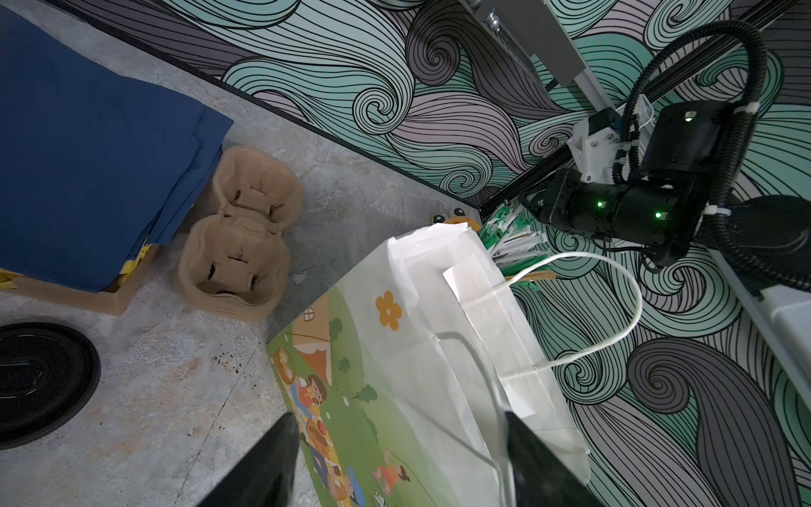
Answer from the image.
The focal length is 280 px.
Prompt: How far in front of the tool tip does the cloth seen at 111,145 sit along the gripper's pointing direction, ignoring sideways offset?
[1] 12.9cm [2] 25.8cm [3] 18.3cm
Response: [2] 25.8cm

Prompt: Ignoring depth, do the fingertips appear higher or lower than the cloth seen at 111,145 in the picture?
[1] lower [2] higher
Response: [1] lower

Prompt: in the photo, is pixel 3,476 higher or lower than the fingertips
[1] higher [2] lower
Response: [2] lower

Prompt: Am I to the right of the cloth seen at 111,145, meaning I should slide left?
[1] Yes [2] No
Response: [1] Yes

